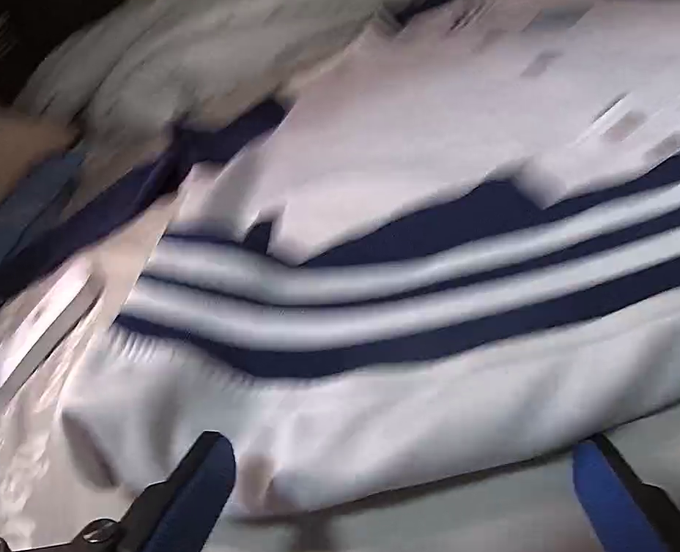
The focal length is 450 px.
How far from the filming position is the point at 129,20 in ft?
2.412

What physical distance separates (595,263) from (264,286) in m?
0.116

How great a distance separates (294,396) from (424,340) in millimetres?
41

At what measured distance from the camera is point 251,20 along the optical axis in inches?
25.31

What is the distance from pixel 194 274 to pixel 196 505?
9.8 cm

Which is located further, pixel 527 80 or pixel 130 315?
pixel 527 80

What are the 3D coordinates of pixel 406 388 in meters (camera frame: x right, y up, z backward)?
(0.017, -0.029, -0.110)

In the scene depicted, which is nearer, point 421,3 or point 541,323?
point 541,323

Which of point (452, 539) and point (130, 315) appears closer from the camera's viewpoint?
point (452, 539)

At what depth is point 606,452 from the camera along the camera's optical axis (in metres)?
0.081

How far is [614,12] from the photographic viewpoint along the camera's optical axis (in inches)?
12.56

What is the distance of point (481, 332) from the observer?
11.9 cm

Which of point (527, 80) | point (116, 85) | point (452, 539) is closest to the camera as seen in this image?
point (452, 539)

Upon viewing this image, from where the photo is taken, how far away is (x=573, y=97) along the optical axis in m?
0.227

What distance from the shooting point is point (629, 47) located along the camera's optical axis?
0.250 meters

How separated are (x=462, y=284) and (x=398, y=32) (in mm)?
548

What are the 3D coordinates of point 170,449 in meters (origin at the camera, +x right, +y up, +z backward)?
(-0.054, -0.052, -0.125)

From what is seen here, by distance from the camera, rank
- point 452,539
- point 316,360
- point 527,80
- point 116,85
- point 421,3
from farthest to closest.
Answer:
point 116,85 → point 421,3 → point 527,80 → point 316,360 → point 452,539

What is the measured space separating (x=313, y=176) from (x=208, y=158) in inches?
8.73

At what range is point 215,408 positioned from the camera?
0.128m

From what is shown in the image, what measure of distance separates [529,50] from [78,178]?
35.83 inches

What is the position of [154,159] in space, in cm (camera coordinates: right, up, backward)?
(-24.6, 15.5, -54.2)

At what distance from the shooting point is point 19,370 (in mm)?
287
